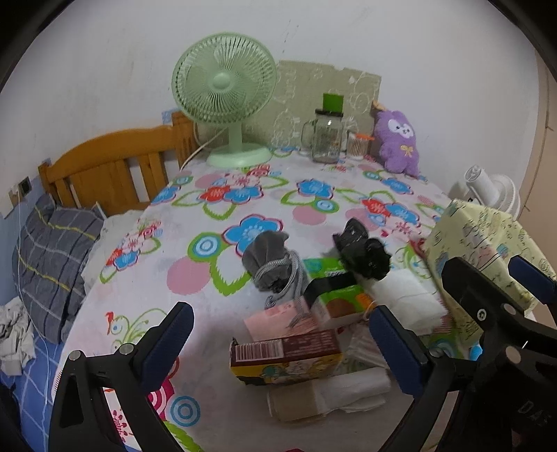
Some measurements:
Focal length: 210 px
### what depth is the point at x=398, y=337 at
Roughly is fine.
8 centimetres

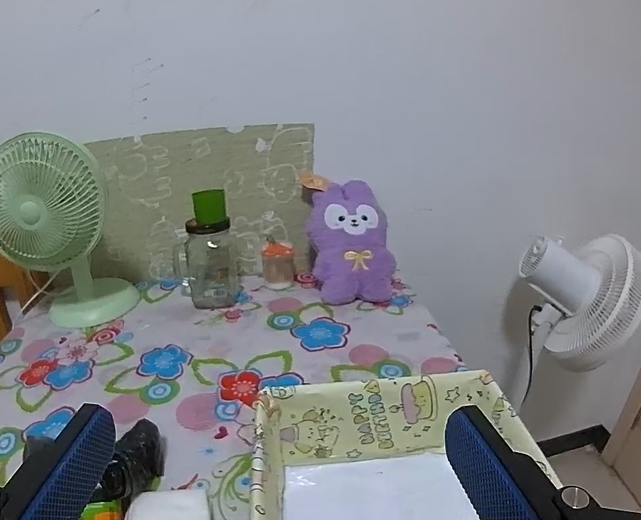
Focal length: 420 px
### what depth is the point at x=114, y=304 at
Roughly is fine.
63 centimetres

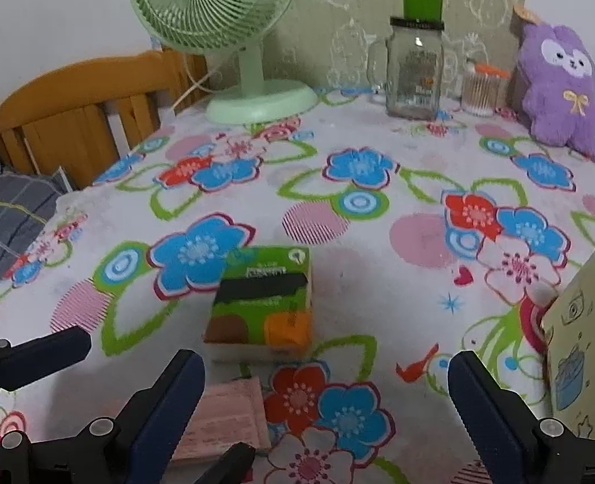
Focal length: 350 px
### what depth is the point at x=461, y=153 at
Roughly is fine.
35 centimetres

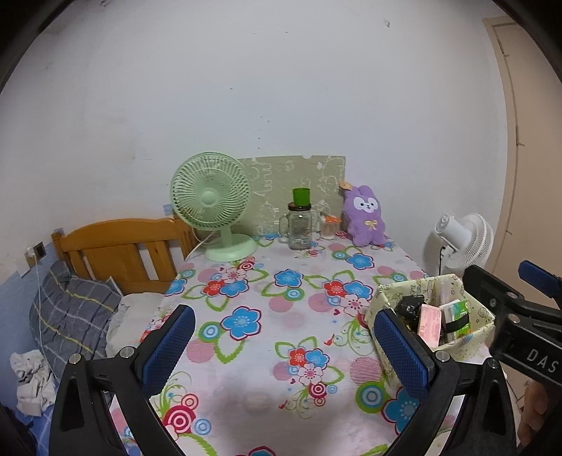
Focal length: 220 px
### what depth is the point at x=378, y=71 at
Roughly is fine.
55 centimetres

